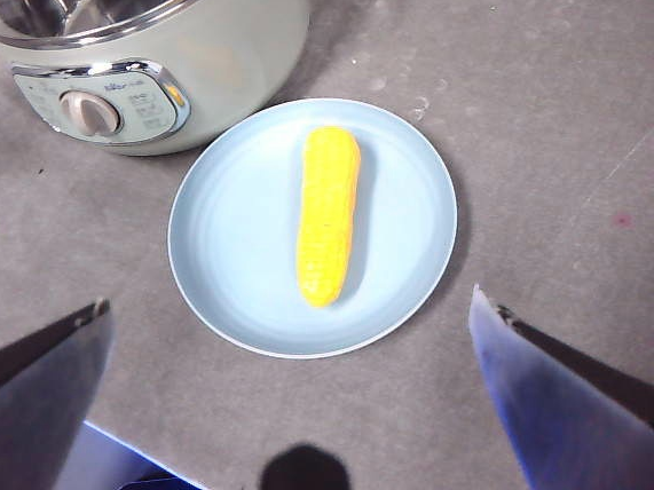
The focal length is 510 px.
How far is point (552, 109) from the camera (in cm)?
38.2
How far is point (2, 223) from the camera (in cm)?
43.5
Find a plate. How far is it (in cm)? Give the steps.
Pixel: (230, 237)
Edges: (167, 228), (456, 228)
Apparent size = 456 − 167 = 289 px
Physical size ≈ 19.9 cm
Distance from the camera = focal length × physical size ÷ apparent size = 510 × 19.9 ÷ 289 = 35.1 cm
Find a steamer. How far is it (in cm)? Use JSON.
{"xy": [206, 66], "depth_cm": 35.2}
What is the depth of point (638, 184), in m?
0.341
